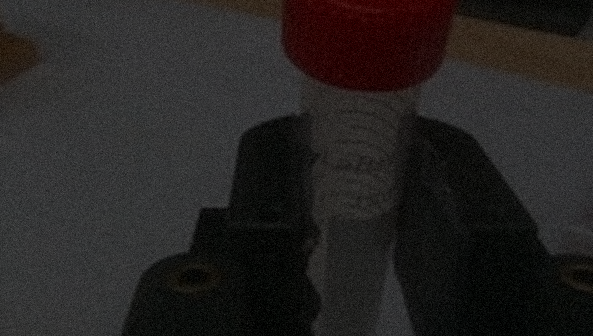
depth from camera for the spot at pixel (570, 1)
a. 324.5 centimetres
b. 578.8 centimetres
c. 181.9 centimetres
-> c
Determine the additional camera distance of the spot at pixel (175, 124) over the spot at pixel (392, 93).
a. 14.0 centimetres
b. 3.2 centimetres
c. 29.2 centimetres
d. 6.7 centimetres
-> c
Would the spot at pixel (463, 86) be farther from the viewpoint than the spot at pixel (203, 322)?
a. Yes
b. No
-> a
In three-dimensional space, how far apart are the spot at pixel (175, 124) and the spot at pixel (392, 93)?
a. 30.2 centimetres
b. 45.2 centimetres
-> a
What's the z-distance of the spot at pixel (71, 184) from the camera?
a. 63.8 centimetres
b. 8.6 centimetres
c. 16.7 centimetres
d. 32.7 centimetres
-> d
